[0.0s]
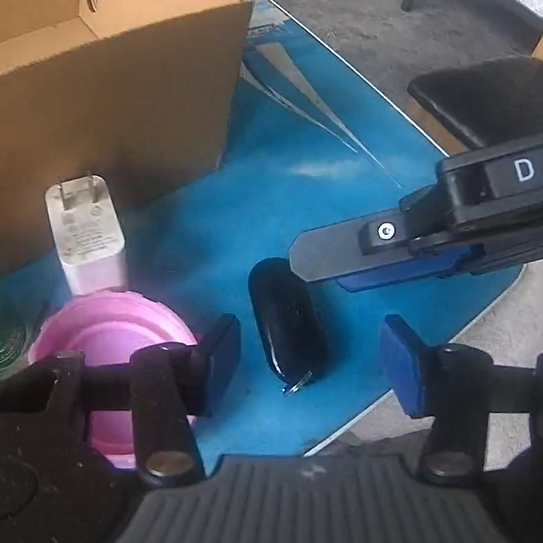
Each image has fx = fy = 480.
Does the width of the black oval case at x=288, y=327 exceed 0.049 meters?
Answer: no
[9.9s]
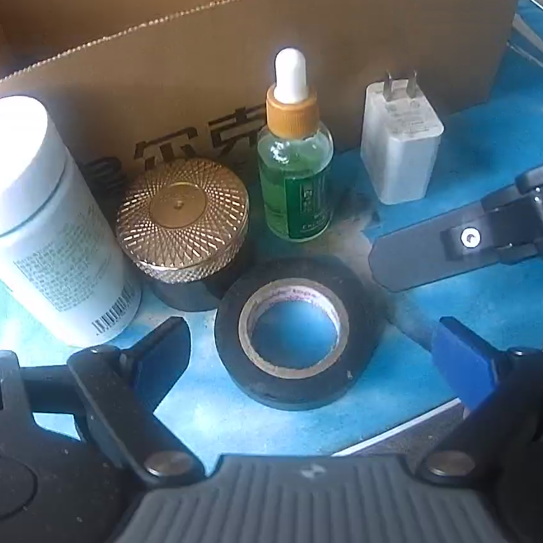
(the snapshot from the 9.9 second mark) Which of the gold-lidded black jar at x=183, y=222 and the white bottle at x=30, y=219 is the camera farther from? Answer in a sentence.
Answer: I'd go with the gold-lidded black jar.
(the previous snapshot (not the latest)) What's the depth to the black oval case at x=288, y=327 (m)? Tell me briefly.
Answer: 0.216 meters or so.
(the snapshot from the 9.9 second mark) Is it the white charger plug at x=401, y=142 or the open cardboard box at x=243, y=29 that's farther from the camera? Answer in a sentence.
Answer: The white charger plug is further.
